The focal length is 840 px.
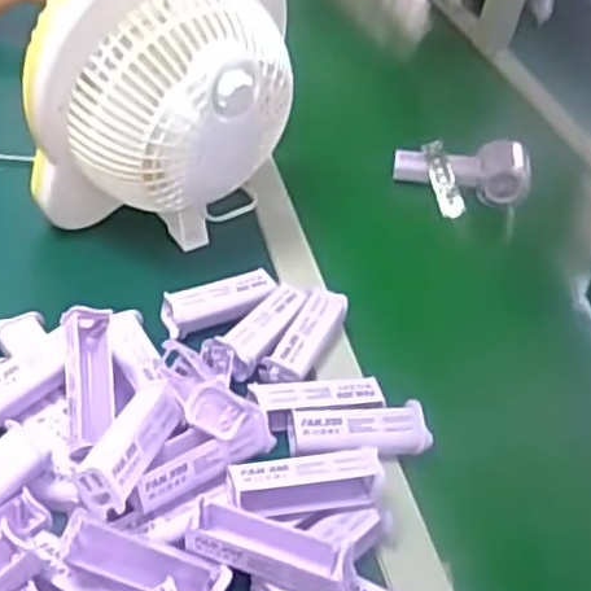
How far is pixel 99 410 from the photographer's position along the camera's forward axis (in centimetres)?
59.7

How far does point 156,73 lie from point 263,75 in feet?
0.292

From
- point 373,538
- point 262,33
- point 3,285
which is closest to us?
point 373,538

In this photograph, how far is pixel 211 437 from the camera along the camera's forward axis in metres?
0.546

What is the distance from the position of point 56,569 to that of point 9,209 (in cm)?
43.2

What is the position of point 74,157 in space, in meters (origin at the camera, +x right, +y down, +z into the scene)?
(-0.189, -0.118, 0.705)

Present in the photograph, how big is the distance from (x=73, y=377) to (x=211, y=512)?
13.8 cm

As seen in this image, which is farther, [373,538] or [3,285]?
[3,285]

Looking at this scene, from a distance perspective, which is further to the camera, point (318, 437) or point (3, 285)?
point (3, 285)

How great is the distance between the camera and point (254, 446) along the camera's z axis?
567 millimetres

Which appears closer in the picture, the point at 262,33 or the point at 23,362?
the point at 23,362

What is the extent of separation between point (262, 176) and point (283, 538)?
462 millimetres

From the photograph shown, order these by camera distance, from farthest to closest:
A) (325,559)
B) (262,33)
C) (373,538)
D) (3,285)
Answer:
(3,285) → (262,33) → (373,538) → (325,559)

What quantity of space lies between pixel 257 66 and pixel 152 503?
351 millimetres

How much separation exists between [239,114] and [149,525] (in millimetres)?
331

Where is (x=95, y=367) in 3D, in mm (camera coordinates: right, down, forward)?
(-146, 52, 605)

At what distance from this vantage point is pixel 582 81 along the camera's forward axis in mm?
1373

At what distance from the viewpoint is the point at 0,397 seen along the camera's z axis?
0.567 metres

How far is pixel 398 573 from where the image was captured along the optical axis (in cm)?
57.1

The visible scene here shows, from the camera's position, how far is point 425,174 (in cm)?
94.0

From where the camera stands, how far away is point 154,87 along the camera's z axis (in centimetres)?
65.1

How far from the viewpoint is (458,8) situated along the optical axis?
142.1 centimetres

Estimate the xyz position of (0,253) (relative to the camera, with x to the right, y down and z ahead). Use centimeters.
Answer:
(-28.8, -4.1, 80.8)
